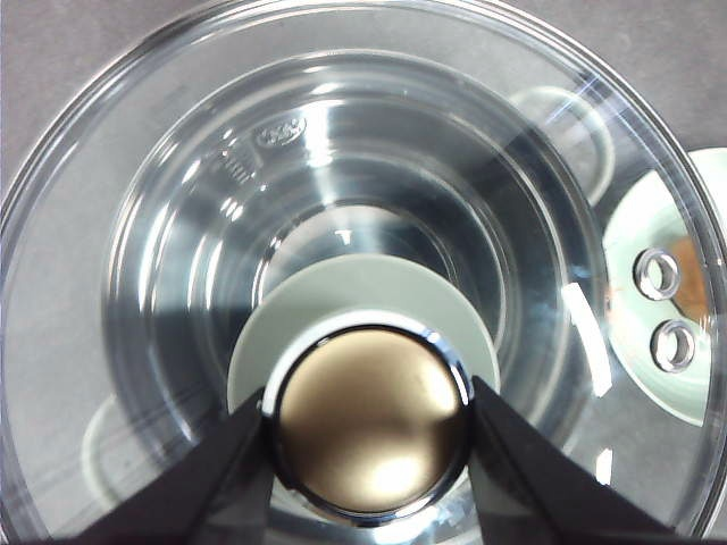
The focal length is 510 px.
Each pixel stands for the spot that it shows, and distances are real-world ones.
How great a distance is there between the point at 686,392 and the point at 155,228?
1.202 ft

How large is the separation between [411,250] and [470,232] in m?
0.051

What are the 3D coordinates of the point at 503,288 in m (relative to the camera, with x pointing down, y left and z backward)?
(0.010, -0.076, -0.313)

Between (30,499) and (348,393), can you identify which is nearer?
(348,393)

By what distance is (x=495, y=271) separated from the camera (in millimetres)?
318

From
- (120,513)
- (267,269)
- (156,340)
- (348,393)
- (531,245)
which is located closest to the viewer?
(120,513)

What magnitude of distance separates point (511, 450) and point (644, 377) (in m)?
0.332

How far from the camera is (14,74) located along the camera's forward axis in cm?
38.8

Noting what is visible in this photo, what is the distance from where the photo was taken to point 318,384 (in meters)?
0.106

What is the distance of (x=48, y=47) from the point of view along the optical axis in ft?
1.282

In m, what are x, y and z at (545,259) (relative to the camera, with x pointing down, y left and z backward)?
(-0.007, -0.089, -0.274)

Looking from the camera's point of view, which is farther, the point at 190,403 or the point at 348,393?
the point at 190,403

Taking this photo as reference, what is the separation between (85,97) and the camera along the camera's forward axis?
0.153m

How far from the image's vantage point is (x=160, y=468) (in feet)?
0.690

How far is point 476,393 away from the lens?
0.116 meters

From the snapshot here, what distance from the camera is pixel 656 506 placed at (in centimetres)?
39.6

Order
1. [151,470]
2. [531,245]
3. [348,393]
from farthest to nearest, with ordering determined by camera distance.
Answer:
[531,245], [151,470], [348,393]

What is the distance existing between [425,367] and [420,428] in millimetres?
13

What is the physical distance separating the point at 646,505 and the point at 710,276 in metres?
0.300

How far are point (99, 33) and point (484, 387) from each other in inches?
16.42

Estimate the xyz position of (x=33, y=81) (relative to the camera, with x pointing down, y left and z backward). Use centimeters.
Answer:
(-14.3, 25.9, -38.8)

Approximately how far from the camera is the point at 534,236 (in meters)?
0.273

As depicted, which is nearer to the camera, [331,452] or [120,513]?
[120,513]
